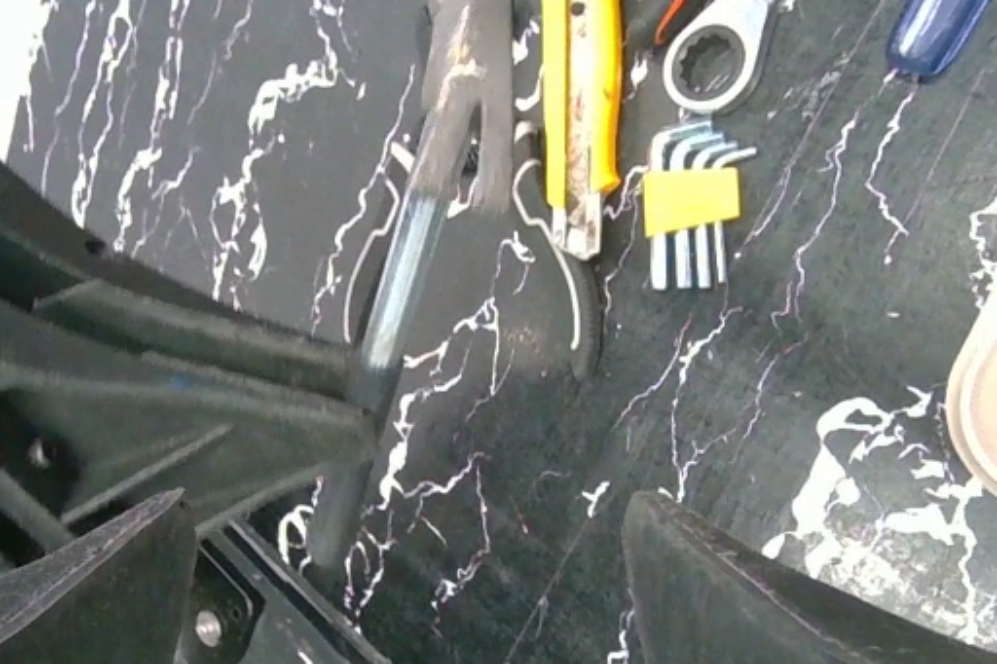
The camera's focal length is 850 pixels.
What's the fingertip-to-target distance if the target is the wrench near column 735, row 18 in centimetres? Number only. -> 22.9
